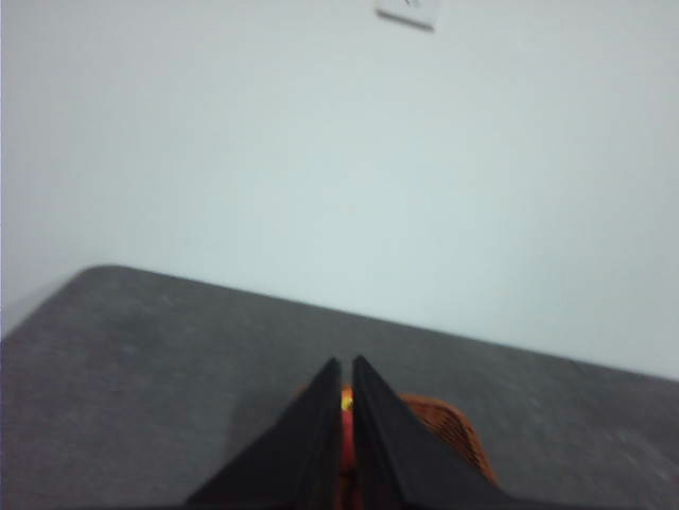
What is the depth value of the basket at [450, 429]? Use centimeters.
53.4
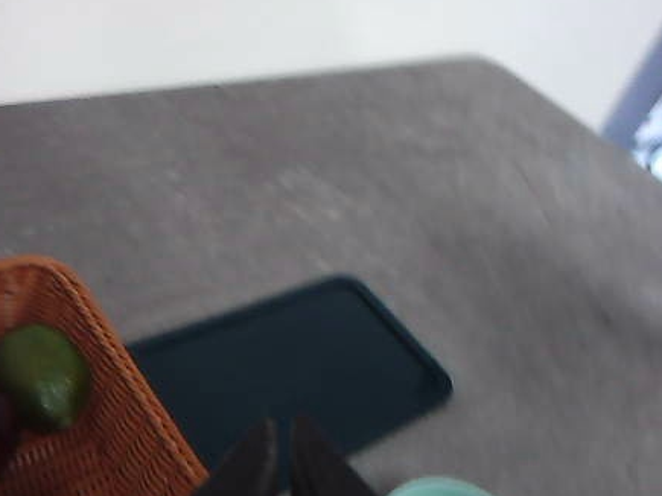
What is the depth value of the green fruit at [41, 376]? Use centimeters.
43.4
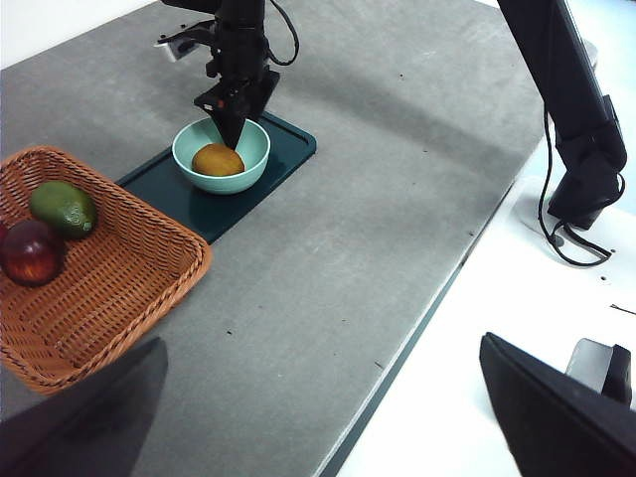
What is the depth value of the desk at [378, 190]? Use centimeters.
61.3
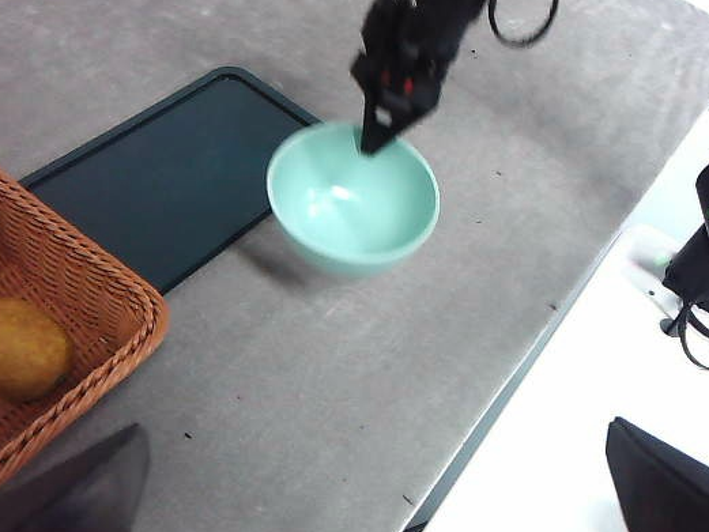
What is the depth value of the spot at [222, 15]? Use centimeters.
71.3
